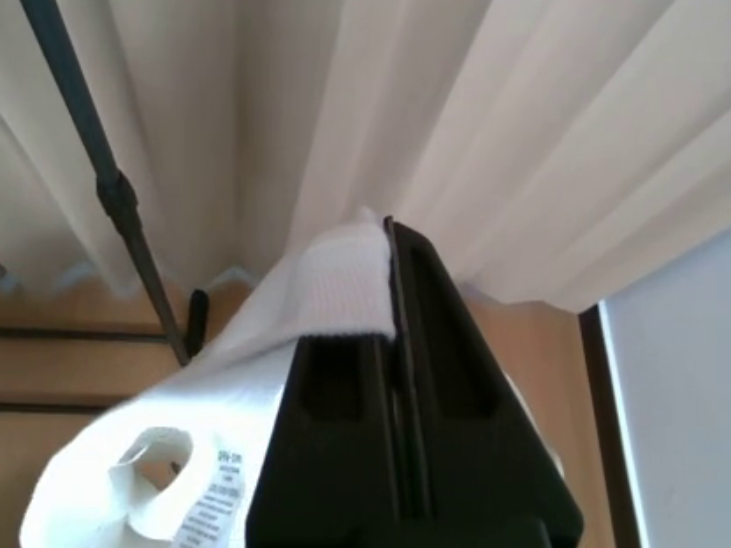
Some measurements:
real distance point (677, 106) to point (239, 283)	0.97 metres
nearest to cam (point (677, 106)|point (543, 408))	Point (677, 106)
est. distance point (494, 280) to point (543, 408)	0.33 metres
nearest to cam (point (494, 280)|point (503, 194))	Point (503, 194)
depth of point (83, 362)	1.23 metres
sensor-to-point (239, 283) distance	1.36 metres
straight-line distance point (601, 492) to point (83, 362)	1.22 metres
